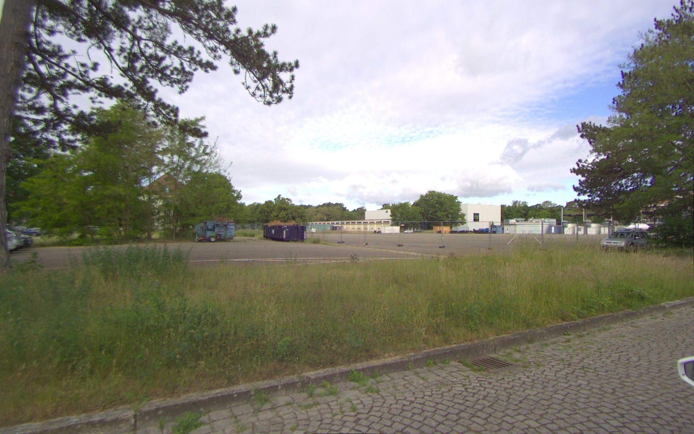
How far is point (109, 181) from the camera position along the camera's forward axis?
26.5 metres

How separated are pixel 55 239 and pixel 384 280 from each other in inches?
1093

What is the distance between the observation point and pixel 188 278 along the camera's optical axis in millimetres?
6968

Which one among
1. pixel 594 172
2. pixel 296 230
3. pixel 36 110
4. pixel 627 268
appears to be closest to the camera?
pixel 627 268

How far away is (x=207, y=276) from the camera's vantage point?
26.3ft

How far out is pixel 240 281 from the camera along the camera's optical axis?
7.48 m

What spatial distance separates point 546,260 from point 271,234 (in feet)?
101

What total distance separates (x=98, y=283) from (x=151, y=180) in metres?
23.9

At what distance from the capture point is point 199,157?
30875 mm

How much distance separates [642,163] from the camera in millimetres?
26271

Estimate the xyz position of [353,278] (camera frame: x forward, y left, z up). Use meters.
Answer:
(7.92, -0.08, -1.26)

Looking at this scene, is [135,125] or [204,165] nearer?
[135,125]

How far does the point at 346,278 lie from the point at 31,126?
1159 cm

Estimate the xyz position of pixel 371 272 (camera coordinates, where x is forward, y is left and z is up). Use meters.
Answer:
(8.43, -0.51, -1.19)

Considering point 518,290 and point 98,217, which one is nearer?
point 518,290

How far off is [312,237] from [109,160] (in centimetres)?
1697

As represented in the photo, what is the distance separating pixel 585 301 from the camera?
21.7 feet

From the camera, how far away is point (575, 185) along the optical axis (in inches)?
1241

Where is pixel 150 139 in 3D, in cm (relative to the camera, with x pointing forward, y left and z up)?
(2762, 1549, 597)

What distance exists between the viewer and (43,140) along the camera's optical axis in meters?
12.3

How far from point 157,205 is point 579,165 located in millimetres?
35072

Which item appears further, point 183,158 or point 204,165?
point 204,165

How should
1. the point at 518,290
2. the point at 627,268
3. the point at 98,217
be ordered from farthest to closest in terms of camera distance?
the point at 98,217 → the point at 627,268 → the point at 518,290
